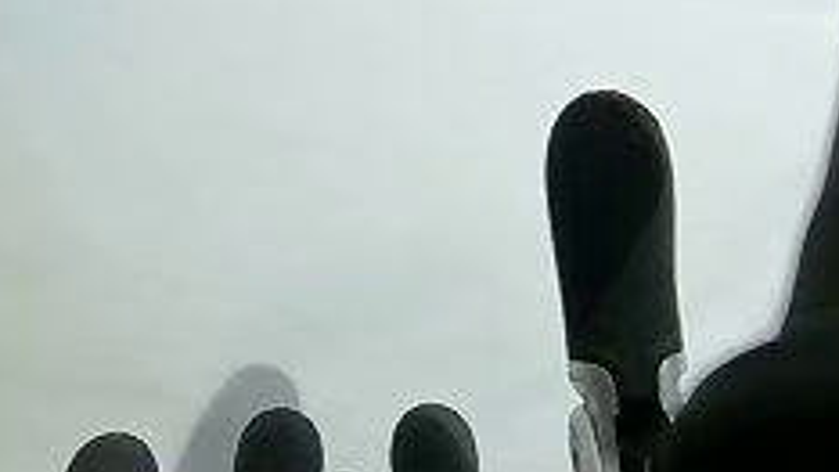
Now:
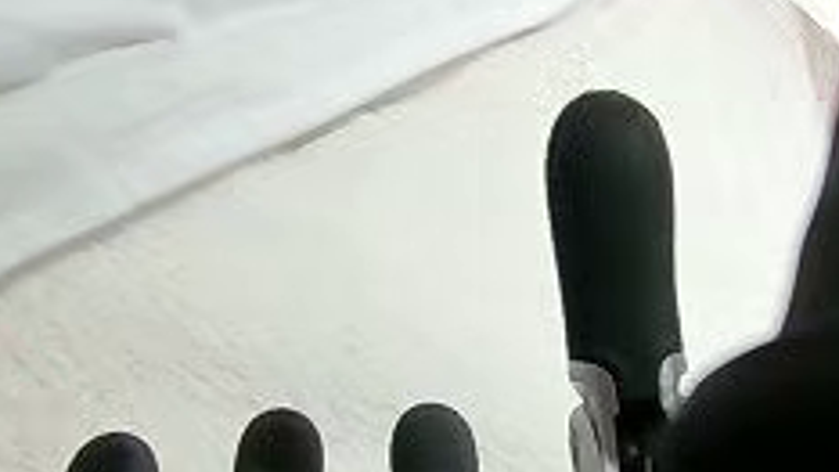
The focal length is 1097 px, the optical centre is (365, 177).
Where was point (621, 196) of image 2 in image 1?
on the gripper
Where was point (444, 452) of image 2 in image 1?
on the gripper
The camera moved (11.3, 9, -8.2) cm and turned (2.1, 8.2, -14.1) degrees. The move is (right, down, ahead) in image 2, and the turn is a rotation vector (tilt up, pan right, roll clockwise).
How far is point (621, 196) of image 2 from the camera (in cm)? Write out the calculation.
In image 1: it moves with the camera, so can't triangulate
Depth ~ 10.5 cm
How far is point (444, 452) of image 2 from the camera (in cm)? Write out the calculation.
In image 1: it moves with the camera, so can't triangulate
Depth ~ 13.7 cm
